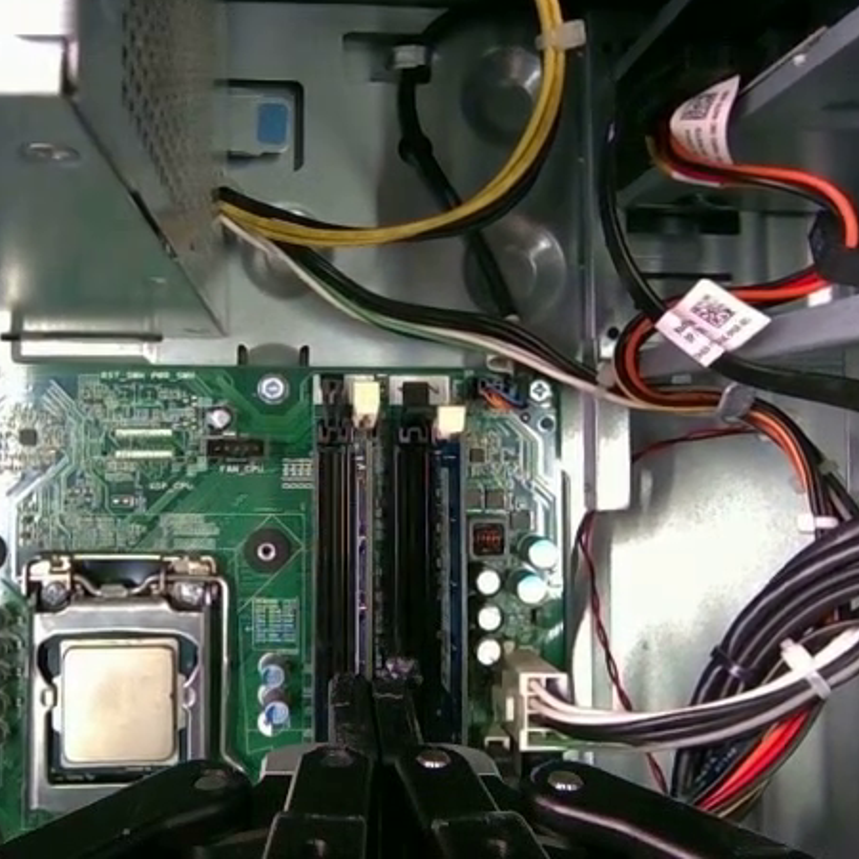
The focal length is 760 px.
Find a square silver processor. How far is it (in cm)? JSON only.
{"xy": [121, 686], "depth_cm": 19.3}
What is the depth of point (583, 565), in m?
0.21
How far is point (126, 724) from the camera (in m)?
0.19
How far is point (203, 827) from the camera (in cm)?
9.2
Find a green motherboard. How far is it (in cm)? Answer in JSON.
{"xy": [14, 590], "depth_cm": 19.8}
